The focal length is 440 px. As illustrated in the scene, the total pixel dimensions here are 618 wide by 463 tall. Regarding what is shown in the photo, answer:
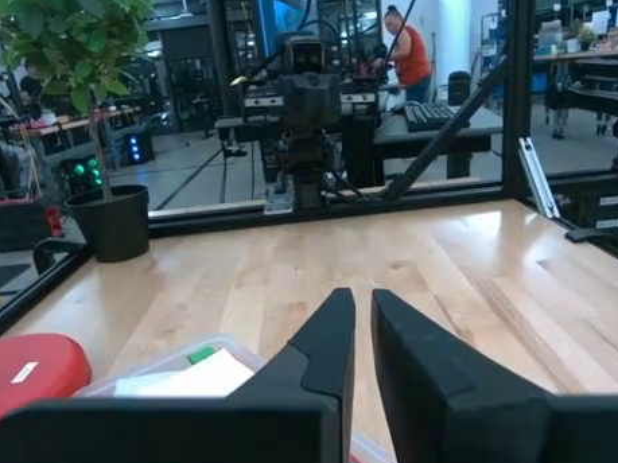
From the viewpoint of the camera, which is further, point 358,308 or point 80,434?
point 358,308

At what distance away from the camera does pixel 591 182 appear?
738 mm

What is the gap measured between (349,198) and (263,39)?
1.908 feet

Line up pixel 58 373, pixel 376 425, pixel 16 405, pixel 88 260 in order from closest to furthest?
1. pixel 376 425
2. pixel 16 405
3. pixel 58 373
4. pixel 88 260

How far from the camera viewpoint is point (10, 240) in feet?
11.552

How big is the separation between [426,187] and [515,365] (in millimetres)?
498

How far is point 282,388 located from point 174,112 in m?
5.202

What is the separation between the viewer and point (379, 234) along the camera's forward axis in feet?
2.175

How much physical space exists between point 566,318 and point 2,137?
4.506 metres

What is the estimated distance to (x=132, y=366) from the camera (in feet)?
1.359

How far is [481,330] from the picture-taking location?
0.401 meters

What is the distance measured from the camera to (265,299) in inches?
20.12

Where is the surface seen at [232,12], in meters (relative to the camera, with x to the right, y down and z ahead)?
(-0.206, -0.590, 1.182)

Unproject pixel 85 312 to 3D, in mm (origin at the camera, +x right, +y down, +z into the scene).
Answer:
(-270, 99, 534)

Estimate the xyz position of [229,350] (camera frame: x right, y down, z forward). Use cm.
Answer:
(-6.7, 10.1, 37.0)

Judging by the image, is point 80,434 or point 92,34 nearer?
point 80,434

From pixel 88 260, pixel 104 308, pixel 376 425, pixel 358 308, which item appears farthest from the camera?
pixel 88 260

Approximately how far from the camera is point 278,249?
65.7 cm

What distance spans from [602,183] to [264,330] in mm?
655

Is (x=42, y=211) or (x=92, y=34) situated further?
(x=42, y=211)

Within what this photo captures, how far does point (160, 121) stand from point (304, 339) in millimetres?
5254

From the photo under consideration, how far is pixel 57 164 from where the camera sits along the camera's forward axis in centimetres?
466.7

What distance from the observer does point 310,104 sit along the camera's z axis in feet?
1.730
